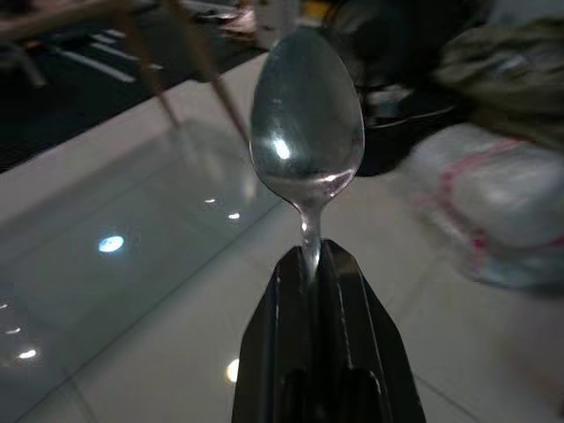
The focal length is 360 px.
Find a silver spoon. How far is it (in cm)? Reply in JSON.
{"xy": [307, 119], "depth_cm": 12.0}
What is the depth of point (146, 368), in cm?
88.7
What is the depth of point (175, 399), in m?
0.83
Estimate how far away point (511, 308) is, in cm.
90.6
